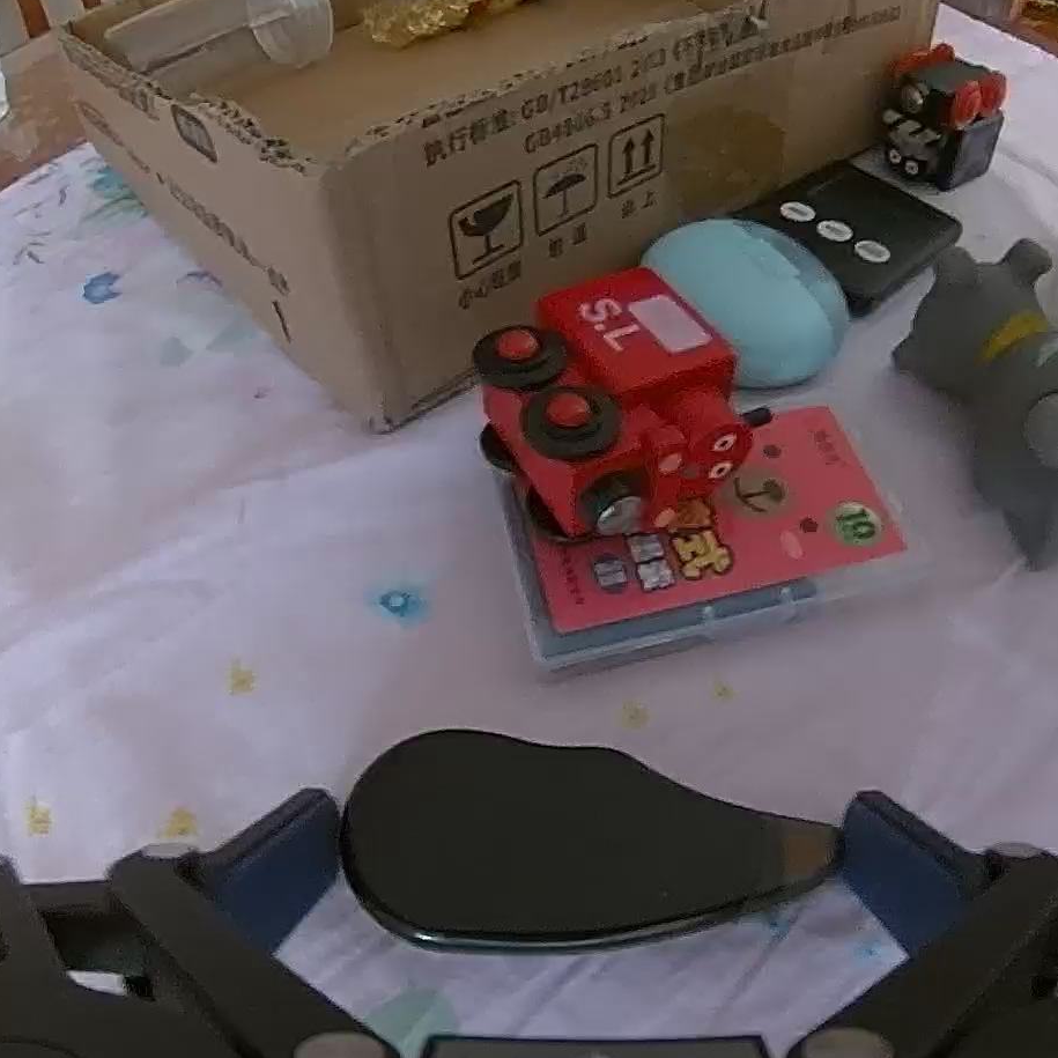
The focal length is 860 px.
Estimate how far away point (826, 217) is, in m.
0.241
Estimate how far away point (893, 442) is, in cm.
20.2
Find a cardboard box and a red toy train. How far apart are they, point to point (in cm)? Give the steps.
Cardboard box: at (387, 209), depth ≈ 15.4 cm
Red toy train: at (613, 417), depth ≈ 15.4 cm
Gap across the image ≈ 6.2 cm
Depth gap = 15.4 − 15.4 = 0.0 cm
Straight-line distance = √(gap across the image² + depth gap²) = √(6.2² + 0.0²) = 6.2 cm
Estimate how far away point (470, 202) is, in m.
0.168
